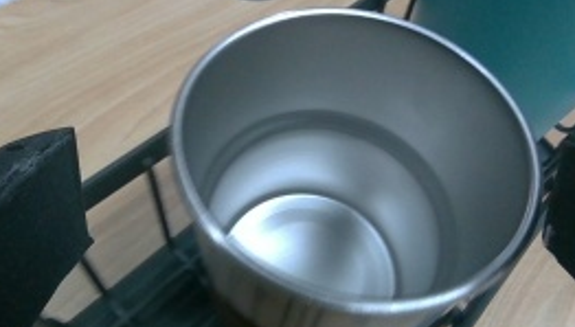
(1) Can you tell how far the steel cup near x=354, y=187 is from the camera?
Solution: 16.1 centimetres.
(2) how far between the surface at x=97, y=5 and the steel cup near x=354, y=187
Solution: 23.6 centimetres.
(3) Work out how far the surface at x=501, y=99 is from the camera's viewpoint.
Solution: 11.1 centimetres.
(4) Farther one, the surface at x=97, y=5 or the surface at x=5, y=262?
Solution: The surface at x=97, y=5.
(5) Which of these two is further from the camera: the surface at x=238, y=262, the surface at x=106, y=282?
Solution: The surface at x=106, y=282.
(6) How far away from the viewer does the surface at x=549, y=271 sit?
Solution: 23.2 centimetres.
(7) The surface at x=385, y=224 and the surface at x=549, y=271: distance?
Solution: 12.2 centimetres.
